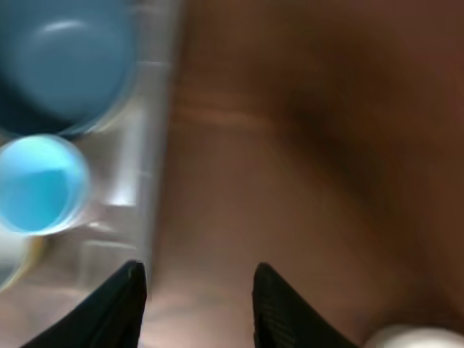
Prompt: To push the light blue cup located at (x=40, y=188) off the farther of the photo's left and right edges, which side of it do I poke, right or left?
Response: Left

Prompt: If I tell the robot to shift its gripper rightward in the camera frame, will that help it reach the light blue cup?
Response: No

